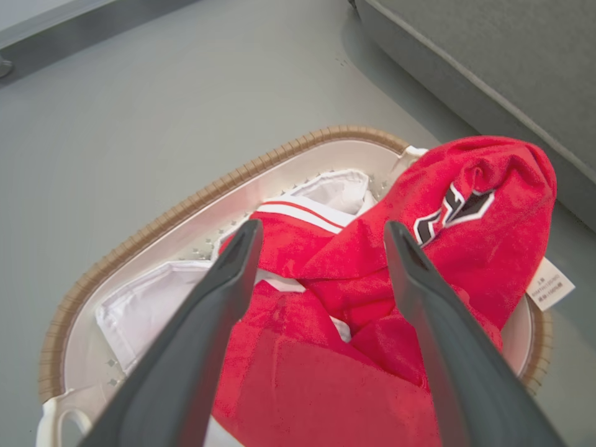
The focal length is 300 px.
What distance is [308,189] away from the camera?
0.29 m

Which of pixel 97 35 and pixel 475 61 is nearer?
pixel 475 61

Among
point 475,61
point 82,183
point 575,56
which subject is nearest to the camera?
point 575,56

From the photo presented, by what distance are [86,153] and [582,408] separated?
709 millimetres

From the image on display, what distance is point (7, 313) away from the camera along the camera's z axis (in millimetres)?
343

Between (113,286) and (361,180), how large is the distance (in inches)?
9.01

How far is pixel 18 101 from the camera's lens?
45.1 centimetres

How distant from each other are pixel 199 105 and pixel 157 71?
0.314ft

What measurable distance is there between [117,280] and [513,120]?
16.09 inches

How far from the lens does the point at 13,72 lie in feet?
1.54

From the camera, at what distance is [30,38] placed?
497 millimetres

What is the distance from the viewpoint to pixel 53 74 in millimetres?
470

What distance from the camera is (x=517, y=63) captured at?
0.28 m

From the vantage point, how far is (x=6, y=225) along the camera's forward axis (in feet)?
1.25

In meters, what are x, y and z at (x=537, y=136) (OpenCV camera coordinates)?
(0.247, -0.090, 0.295)

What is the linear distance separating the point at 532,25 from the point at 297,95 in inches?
11.72

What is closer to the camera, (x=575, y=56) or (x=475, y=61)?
(x=575, y=56)

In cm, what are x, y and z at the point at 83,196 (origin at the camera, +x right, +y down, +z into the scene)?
(-27.5, -3.5, 39.8)

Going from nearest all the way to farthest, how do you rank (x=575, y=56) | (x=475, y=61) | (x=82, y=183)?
(x=575, y=56) < (x=475, y=61) < (x=82, y=183)

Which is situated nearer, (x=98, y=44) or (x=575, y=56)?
(x=575, y=56)

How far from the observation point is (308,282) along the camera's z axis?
0.24 meters

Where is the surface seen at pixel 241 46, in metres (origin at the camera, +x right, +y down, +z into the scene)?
(-0.090, -0.285, 0.499)

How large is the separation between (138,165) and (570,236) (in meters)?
0.60
